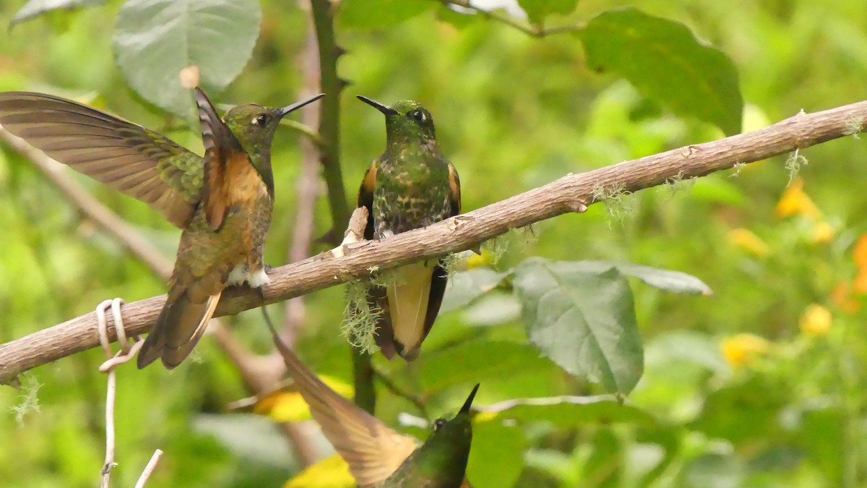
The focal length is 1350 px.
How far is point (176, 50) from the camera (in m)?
0.435
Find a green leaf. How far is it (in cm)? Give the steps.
Location: (568, 411)
Endpoints: (477, 407), (653, 418)
Apparent size = sqrt((653 - 477)**2 + (418 - 407)**2) = 176 px
True size ~ 6.3 cm
Depth = focal length * true size / apparent size = 1350 * 6.3 / 176 = 48.3 cm
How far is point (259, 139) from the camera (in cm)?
46.0
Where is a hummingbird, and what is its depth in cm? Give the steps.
Location: (402, 210)
Endpoints: (404, 358), (410, 100)
Apparent size = sqrt((410 - 404)**2 + (358 - 100)**2) = 258 px
True size ~ 9.8 cm
Depth = focal length * true size / apparent size = 1350 * 9.8 / 258 = 51.3 cm
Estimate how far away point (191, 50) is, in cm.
43.4
